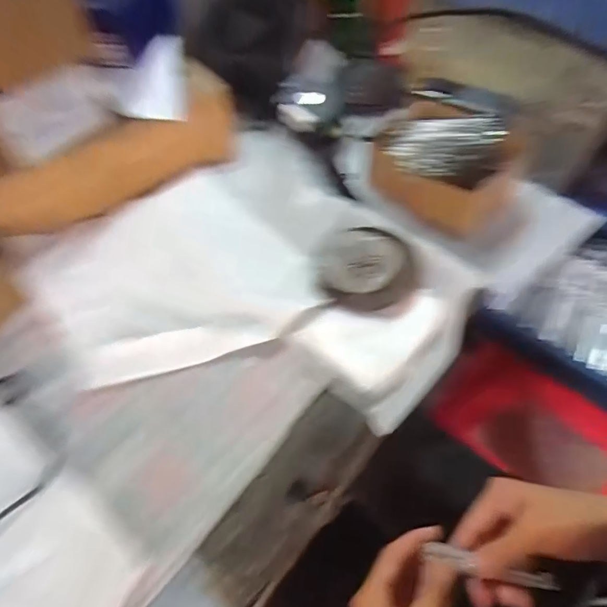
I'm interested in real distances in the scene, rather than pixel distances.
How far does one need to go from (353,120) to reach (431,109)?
108mm

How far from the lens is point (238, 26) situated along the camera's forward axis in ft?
1.965

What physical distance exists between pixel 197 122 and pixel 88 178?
0.531 ft

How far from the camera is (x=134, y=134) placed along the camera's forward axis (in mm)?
486

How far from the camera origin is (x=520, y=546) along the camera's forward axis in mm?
310

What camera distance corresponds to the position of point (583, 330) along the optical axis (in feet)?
1.770

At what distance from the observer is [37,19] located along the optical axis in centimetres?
39.6

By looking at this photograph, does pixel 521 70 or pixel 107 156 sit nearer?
pixel 107 156

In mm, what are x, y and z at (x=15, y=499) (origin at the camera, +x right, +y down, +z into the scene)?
(-246, 168, 344)

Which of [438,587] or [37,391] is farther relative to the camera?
[37,391]

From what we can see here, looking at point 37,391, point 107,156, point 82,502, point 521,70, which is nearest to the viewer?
point 82,502

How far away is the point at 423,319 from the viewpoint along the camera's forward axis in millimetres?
411

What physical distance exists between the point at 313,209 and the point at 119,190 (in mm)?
269

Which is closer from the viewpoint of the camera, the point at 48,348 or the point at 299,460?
the point at 299,460

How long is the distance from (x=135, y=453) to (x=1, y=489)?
4.42 inches

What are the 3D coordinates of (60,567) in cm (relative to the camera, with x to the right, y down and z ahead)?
(-19.2, 20.9, 31.8)

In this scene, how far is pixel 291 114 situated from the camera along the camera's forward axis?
21.68 inches

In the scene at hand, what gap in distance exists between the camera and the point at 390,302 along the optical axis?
0.430 meters

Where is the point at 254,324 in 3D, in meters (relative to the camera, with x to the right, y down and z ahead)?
(-0.052, 0.022, 0.427)

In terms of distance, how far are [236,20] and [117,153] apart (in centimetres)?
28.3

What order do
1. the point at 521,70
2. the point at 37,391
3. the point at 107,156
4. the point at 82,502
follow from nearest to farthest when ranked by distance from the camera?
the point at 82,502 < the point at 37,391 < the point at 107,156 < the point at 521,70

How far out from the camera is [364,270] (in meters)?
0.443

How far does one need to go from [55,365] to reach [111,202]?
25.4 cm
